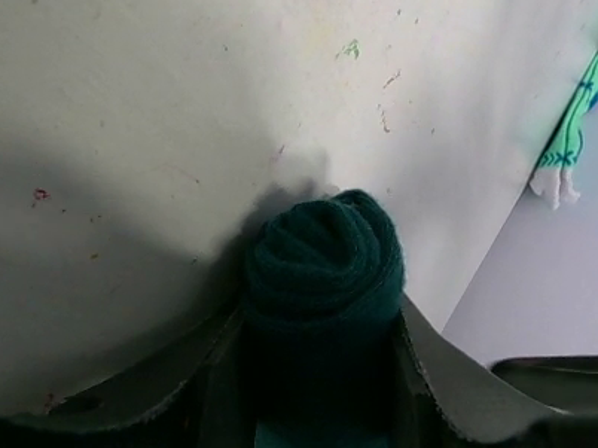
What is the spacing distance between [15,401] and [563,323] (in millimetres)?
623

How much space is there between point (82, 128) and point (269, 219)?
5.8 cm

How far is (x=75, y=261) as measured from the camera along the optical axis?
0.300 ft

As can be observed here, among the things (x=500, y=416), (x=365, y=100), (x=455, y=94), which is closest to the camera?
(x=500, y=416)

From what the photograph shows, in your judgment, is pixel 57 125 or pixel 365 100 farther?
pixel 365 100

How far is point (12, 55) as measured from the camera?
0.218ft

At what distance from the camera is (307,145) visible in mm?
136

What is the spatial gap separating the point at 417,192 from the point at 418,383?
166mm

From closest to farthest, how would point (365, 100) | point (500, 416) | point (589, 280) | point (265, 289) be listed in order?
point (500, 416)
point (265, 289)
point (365, 100)
point (589, 280)

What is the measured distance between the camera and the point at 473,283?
0.656 meters

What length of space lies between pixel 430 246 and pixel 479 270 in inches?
14.10

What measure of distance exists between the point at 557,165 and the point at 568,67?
14.8cm

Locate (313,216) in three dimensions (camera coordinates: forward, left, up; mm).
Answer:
(128, -3, 2)

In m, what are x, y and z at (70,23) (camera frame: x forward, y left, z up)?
(0.070, 0.027, 0.023)

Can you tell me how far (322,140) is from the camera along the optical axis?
5.60 inches

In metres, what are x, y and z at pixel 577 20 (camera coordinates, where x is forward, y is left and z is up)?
(0.375, -0.187, 0.137)

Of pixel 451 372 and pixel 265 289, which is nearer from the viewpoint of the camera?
pixel 451 372

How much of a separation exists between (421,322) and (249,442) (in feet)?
0.153

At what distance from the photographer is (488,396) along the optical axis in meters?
0.077

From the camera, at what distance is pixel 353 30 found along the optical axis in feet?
0.418

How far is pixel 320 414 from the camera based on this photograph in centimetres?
12.5

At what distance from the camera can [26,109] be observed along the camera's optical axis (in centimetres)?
7.1

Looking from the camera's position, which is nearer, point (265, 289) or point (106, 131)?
point (106, 131)
